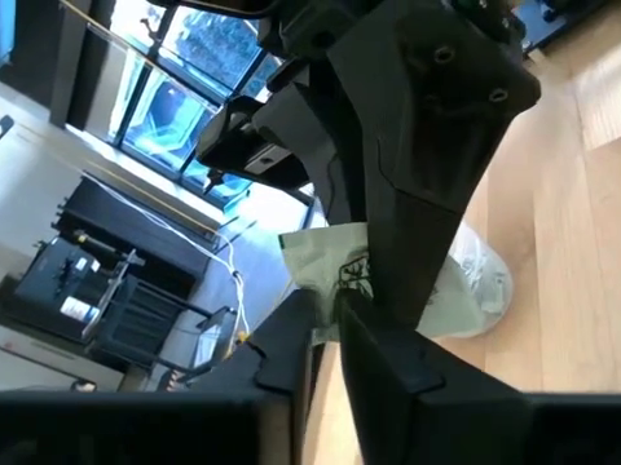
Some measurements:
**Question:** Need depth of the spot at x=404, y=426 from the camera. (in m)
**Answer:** About 0.07 meters from the camera.

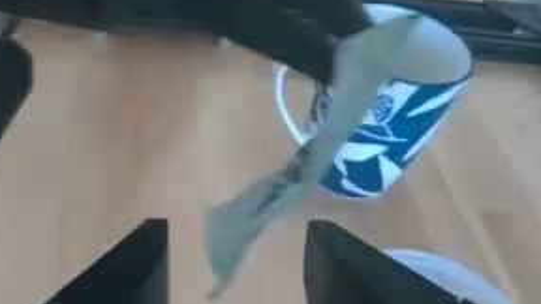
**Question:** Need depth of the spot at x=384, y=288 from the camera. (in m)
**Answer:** About 0.08 meters from the camera.

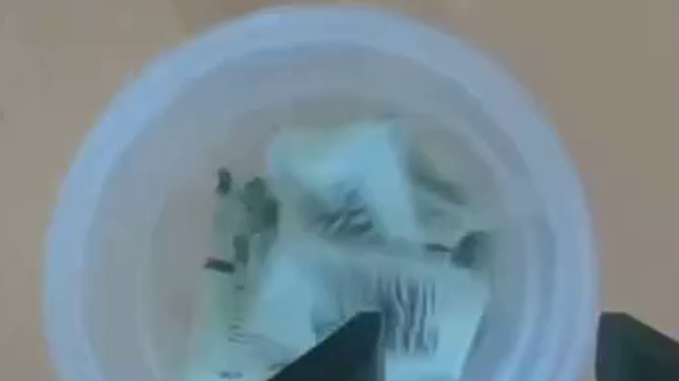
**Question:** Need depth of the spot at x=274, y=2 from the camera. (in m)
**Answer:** About 0.22 meters from the camera.

